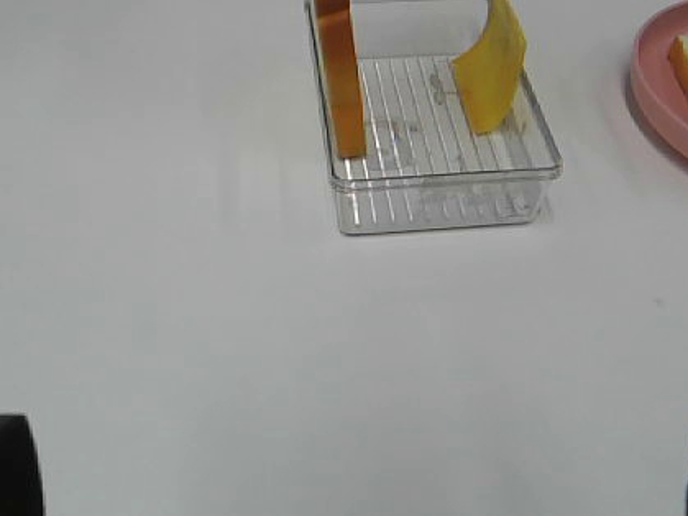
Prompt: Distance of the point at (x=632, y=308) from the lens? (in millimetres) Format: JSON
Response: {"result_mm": 442}

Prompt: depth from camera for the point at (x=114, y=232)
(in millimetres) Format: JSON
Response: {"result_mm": 476}

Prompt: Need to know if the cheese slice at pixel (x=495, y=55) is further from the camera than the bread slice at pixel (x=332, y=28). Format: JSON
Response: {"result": true}

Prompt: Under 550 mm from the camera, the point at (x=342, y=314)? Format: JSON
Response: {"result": true}

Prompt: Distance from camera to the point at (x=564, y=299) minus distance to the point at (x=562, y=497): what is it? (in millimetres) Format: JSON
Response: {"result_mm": 76}

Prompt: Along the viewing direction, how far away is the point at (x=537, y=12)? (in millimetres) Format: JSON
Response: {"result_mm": 635}

